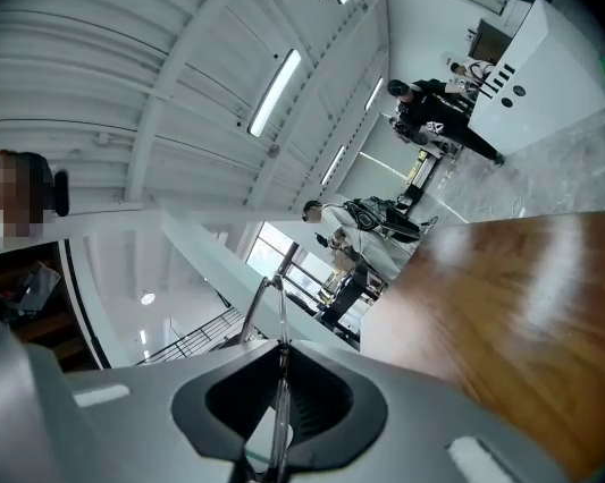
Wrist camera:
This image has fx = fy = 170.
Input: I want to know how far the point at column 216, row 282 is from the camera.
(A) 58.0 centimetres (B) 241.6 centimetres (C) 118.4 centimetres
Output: (C) 118.4 centimetres
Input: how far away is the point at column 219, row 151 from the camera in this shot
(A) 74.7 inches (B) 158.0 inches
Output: (A) 74.7 inches
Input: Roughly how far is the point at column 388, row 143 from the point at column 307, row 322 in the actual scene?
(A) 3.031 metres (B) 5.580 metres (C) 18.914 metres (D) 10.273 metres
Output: (B) 5.580 metres
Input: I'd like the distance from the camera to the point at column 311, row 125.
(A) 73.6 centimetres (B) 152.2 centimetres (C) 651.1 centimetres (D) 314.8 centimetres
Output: (D) 314.8 centimetres
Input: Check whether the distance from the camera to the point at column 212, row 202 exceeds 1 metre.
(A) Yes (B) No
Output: (A) Yes
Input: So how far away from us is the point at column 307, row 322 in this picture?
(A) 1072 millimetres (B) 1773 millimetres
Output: (A) 1072 millimetres
